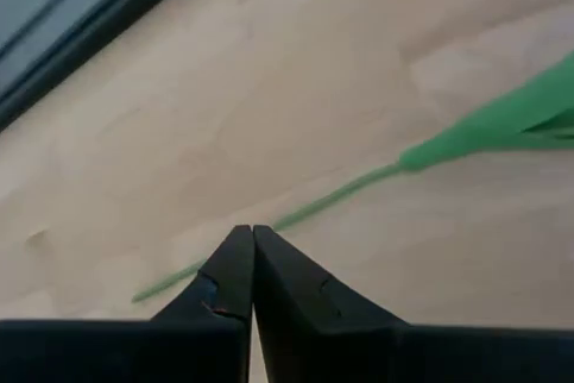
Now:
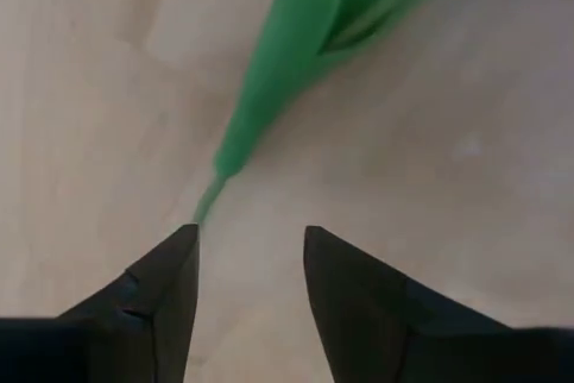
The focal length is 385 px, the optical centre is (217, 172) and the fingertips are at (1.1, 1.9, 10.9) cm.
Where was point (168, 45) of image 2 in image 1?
[426, 77]
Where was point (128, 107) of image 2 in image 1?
[367, 93]
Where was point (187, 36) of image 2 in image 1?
[443, 76]
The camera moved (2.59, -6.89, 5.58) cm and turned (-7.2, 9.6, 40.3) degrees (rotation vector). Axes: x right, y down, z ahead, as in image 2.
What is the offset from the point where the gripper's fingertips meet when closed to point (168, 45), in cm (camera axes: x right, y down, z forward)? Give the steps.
Match in image 1: (426, 77)
Lens distortion: small
Without the rotation = (426, 77) rotated by (7.2, -9.6, -40.3) degrees = (239, -59)
Shift in y = -59 - 45 = -104 px
Pixels from centre = -59 - 172 = -231 px
Depth = (focal length × move down - pixels from centre × move ahead) / shift = (385 × (-6.89) - (-231) × 5.58) / (-104) = (-2652.65 - (-1288.98)) / (-104) = -1363.67 / (-104) = 13.1 cm
Right of the camera = (x - centre x) × depth / focal length = (168 - 217) × 13.1 / 385 = -1.7 cm
Down from the camera = (y - centre y) × depth / focal length = (45 - 172) × 13.1 / 385 = -4.3 cm
From the fingertips = (right, down, depth) - fingertips = (-1.7, -4.3, 13.1) - (1.1, 1.9, 10.9) = (-2.8, -6.2, 2.2) cm
Would the fingertips close on that exact spot? no
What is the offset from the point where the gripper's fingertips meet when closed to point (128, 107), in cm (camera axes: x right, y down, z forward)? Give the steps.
Match in image 1: (367, 93)
Lens distortion: small
Without the rotation = (367, 93) rotated by (7.2, -9.6, -40.3) degrees = (204, -10)
Shift in y = -10 - 107 = -117 px
Pixels from centre = -10 - 172 = -182 px
Depth = (focal length × move down - pixels from centre × move ahead) / shift = (385 × (-6.89) - (-182) × 5.58) / (-117) = (-2652.65 - (-1015.56)) / (-117) = -1637.09 / (-117) = 14.0 cm
Right of the camera = (x - centre x) × depth / focal length = (128 - 217) × 14.0 / 385 = -3.2 cm
Down from the camera = (y - centre y) × depth / focal length = (107 - 172) × 14.0 / 385 = -2.4 cm
From the fingertips = (right, down, depth) - fingertips = (-3.2, -2.4, 14.0) - (1.1, 1.9, 10.9) = (-4.3, -4.3, 3.1) cm
Would the fingertips close on that exact spot? no
